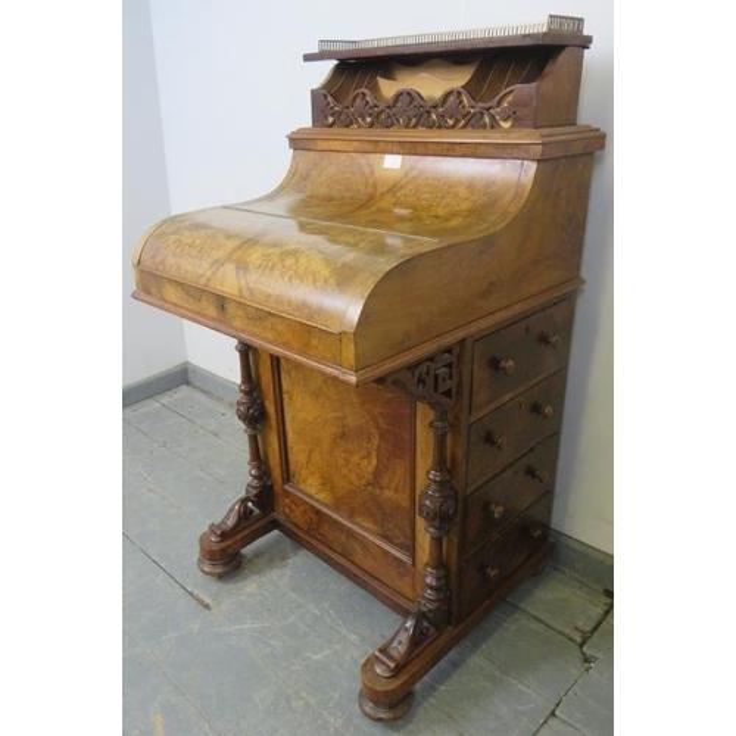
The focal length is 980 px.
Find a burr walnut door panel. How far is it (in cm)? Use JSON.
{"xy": [351, 470], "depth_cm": 190.5}
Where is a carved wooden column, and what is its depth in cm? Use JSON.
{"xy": [436, 526], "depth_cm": 170.1}
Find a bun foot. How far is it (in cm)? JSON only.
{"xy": [384, 708], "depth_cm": 172.8}
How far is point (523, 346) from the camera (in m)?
1.745
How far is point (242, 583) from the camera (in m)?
2.080
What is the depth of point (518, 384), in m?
1.775
